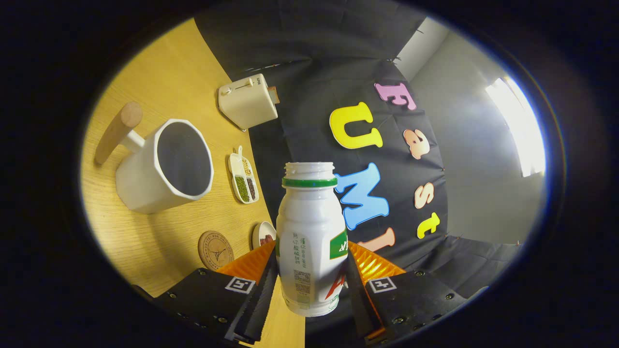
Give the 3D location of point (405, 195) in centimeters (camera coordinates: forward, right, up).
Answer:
(90.0, 59.5, -11.3)

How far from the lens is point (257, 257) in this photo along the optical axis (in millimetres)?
104

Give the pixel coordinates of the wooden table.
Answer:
(160, 82)

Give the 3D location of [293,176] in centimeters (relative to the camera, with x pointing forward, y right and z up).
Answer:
(10.2, -1.3, 0.3)

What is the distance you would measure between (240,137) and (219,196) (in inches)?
17.26

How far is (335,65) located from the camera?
0.956 m

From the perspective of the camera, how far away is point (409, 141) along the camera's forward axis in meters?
0.955

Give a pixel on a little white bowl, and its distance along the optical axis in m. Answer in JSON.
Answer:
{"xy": [264, 235], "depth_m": 0.453}

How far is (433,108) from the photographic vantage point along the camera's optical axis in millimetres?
1377

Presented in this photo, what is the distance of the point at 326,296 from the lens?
99 millimetres

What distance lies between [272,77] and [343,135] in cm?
73.9

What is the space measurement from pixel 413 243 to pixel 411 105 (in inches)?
49.25

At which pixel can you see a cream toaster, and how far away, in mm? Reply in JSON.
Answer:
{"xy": [247, 100], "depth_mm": 493}

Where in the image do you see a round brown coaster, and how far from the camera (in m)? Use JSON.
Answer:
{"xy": [215, 249], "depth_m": 0.235}

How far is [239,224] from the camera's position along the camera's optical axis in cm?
38.0

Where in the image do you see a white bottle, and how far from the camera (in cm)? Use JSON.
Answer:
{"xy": [309, 237], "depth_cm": 9.4}

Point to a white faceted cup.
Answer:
[164, 167]

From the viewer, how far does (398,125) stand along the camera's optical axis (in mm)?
964

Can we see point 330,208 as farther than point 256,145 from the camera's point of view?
No

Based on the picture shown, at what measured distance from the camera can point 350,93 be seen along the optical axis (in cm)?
95.3

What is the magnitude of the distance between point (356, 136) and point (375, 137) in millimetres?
136

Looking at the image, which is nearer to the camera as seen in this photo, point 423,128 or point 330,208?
point 330,208
